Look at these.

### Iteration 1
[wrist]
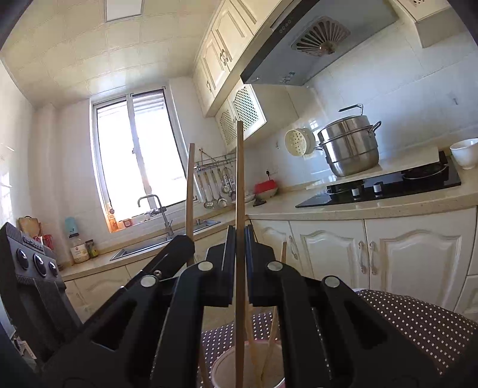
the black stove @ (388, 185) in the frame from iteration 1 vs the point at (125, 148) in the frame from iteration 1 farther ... The point at (125, 148) in the frame from iteration 1.

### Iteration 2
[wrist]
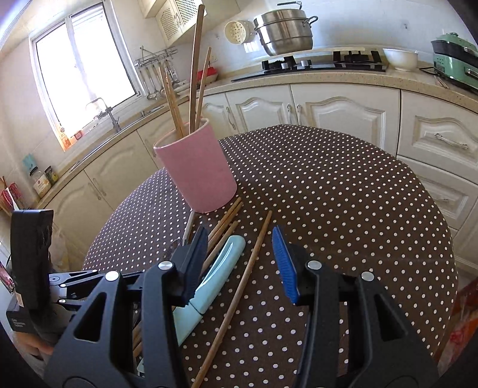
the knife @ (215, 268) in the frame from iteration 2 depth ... 170 mm.
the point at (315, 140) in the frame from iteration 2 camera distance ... 309 mm.
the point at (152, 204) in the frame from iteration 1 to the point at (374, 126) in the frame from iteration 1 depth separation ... 900 mm.
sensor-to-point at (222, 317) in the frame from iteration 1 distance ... 1014 mm.
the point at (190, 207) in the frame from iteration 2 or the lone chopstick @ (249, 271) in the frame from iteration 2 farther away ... The point at (190, 207) in the frame from iteration 2.
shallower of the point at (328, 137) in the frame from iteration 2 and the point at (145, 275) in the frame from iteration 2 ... The point at (145, 275) in the frame from iteration 2.
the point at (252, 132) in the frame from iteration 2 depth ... 420 mm.
